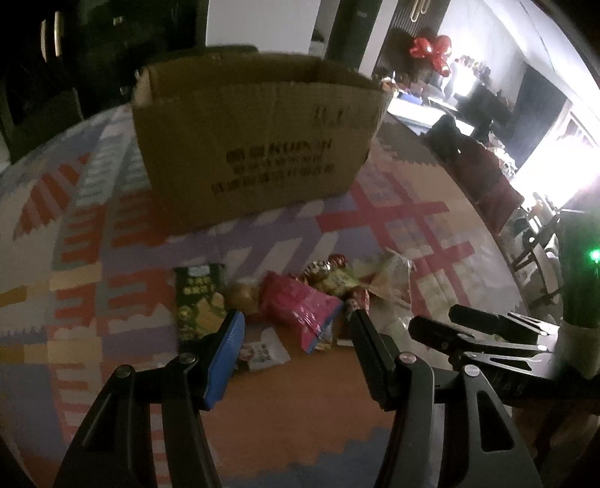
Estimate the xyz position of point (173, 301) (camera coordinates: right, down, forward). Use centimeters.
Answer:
(-11.7, 4.4, 19.3)

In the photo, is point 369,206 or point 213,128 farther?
point 369,206

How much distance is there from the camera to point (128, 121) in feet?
1.11

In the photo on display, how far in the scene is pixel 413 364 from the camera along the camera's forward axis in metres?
0.07

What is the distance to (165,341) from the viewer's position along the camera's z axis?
6.83 inches

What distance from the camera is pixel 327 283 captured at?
0.711 ft

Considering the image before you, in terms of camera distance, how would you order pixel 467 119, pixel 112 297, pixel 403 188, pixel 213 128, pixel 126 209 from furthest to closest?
pixel 467 119 → pixel 403 188 → pixel 126 209 → pixel 112 297 → pixel 213 128

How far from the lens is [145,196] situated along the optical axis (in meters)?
0.25

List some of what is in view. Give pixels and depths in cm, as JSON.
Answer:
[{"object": "brown cardboard box", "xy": [255, 139], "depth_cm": 16.7}, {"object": "pink packet", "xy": [304, 304], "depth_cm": 18.4}, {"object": "dark green packet", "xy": [201, 298], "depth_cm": 19.0}]

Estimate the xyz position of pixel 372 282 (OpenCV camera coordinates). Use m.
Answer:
(0.075, 0.027, 0.223)

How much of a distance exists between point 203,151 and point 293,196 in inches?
4.93

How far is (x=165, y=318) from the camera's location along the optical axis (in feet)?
0.60

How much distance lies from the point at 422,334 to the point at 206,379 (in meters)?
0.14

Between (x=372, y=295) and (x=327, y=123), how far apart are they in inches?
6.98

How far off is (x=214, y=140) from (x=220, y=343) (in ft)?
0.47

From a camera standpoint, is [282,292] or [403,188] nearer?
[282,292]

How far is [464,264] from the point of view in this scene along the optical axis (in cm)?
28.8

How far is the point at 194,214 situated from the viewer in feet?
0.69
